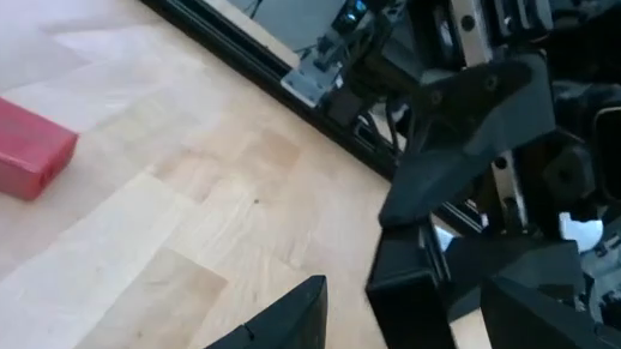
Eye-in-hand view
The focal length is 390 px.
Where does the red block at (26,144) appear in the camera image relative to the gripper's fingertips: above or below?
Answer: above
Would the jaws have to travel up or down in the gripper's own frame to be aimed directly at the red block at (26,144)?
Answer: up
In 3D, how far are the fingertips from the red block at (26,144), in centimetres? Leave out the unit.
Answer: 23.4
